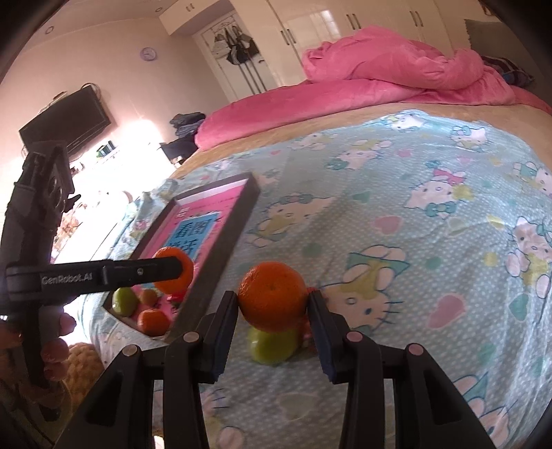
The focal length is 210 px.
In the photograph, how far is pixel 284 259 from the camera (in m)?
0.236

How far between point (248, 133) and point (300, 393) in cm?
80.6

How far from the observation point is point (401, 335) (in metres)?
0.129

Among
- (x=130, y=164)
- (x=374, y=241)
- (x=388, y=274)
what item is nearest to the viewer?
(x=388, y=274)

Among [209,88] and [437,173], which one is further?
[209,88]

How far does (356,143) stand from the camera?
0.364 metres

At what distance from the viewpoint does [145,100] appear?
59.66 inches

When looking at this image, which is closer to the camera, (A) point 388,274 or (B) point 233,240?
(A) point 388,274

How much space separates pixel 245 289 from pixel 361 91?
2.340ft

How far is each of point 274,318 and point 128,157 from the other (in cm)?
164.4

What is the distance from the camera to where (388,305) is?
0.503 ft

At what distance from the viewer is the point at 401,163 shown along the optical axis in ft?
0.882

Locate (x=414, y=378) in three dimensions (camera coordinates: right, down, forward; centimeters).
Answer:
(4.7, 4.6, 4.8)

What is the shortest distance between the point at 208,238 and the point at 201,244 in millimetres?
14

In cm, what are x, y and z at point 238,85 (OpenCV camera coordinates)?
(-55.0, -245.6, 264.7)

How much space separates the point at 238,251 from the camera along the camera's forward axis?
275 mm

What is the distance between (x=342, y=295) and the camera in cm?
18.1
